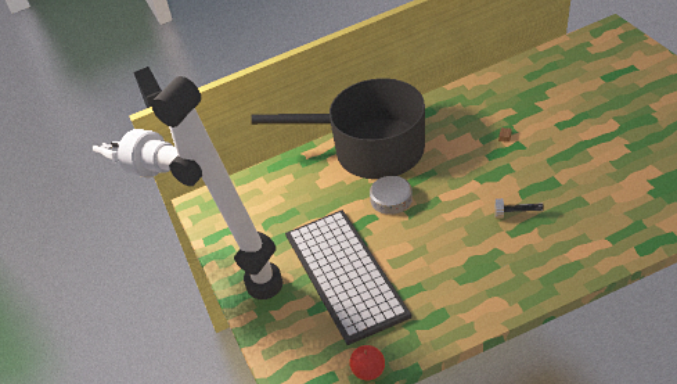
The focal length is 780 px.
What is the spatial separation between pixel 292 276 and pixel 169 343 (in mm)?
990

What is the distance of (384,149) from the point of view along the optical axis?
1.625 metres

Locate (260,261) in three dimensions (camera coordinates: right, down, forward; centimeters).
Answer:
(-14.2, 12.7, 142.1)

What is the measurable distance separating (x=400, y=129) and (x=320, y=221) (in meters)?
0.323

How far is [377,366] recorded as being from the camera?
1318 millimetres

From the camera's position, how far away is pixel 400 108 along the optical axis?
178.0cm

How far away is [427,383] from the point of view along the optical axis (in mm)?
2185

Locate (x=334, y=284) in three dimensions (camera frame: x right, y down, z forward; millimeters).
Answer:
(-8, 177, 1483)

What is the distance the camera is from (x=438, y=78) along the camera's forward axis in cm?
211.0

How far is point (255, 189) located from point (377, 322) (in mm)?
460

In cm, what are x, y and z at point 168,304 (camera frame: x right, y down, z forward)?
(-55.3, 36.5, 247.1)

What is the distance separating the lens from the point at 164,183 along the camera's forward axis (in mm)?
1908

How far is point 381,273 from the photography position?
1494 mm

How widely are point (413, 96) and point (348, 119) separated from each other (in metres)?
0.157

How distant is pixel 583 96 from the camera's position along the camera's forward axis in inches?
70.75

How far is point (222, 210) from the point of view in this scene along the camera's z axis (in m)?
1.355

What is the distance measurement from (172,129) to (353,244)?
1.545ft
